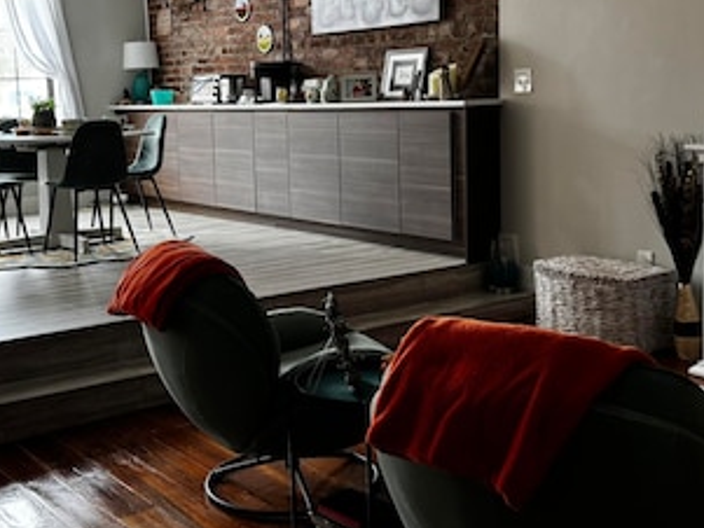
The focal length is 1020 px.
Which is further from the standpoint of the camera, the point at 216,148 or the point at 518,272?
the point at 216,148

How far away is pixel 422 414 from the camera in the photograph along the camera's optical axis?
6.55ft

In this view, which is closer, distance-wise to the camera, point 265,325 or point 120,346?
point 265,325

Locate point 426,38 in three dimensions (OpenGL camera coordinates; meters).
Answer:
(0.48, 1.46, -6.53)

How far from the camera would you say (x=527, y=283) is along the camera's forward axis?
5.92 meters

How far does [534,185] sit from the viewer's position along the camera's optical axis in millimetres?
5825

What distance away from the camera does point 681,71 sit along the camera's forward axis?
495cm

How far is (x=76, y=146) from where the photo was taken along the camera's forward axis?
603 cm

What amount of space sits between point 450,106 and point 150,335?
3.13 m

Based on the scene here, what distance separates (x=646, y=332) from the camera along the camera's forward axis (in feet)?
16.5

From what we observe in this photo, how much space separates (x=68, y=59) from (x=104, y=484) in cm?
617

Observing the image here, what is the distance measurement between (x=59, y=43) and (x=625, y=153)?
18.2ft

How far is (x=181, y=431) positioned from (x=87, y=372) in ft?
1.96

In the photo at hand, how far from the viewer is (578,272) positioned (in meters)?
5.03

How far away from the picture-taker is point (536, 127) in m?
5.77

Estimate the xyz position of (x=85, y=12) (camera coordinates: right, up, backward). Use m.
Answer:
(-2.42, 2.28, -9.07)

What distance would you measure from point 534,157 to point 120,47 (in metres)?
4.93

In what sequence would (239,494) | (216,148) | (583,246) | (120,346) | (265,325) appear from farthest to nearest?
1. (216,148)
2. (583,246)
3. (120,346)
4. (239,494)
5. (265,325)

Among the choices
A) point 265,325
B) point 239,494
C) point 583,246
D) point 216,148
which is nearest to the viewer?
point 265,325

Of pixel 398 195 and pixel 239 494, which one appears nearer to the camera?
pixel 239 494

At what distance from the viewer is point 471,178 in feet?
19.2

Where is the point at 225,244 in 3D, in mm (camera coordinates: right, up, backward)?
(-852, 138, -6845)

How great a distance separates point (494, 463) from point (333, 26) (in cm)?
573
